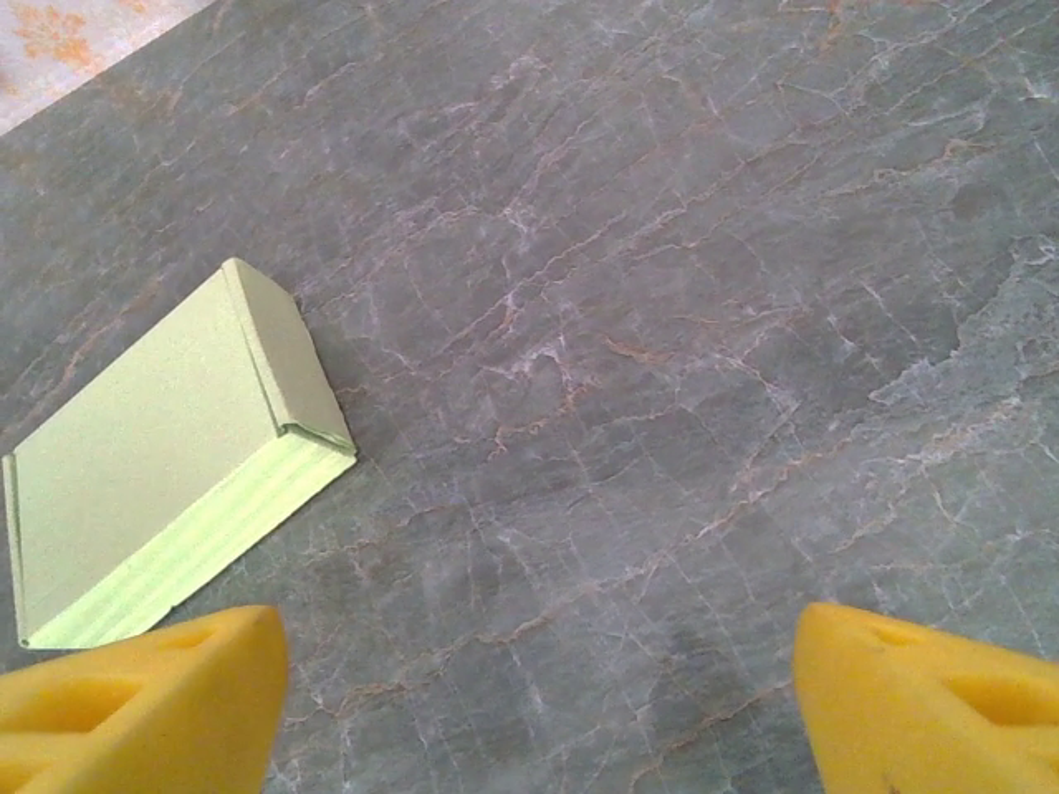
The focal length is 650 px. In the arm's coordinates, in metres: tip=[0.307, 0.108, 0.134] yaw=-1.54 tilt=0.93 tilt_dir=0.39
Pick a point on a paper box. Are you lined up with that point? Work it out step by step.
Paper box: at (166, 463)
Spot straight below the gripper: (710, 647)
Error right in the picture ≈ -0.198 m
Error up in the picture ≈ 0.070 m
Picture right, in the arm's axes = (cos(yaw), sin(yaw)) = (cos(-1.54), sin(-1.54)) = (0.031, -1.000)
Picture up, in the arm's axes = (-sin(yaw), cos(yaw)) = (1.000, 0.031)
Move = error right * picture right + error up * picture up = -0.198 * (0.031, -1.000) + 0.070 * (1.000, 0.031) = (0.064, 0.200) m
Target = tip + move = (0.307, 0.108) + (0.064, 0.200) = (0.371, 0.308) m
Length of the move = sqrt(0.064^2 + 0.200^2) = 0.210 m
Lined up (within 0.02 m)? 0.210 >= 0.02, so no
